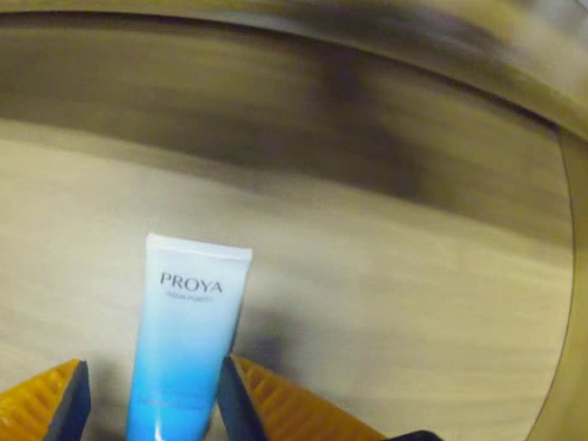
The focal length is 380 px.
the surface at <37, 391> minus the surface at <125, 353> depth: -0.062 meters
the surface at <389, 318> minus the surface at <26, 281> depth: 0.044 meters
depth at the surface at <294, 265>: 0.191 meters
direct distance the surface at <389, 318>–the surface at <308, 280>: 0.053 meters
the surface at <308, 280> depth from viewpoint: 0.191 meters
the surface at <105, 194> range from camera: 0.177 meters
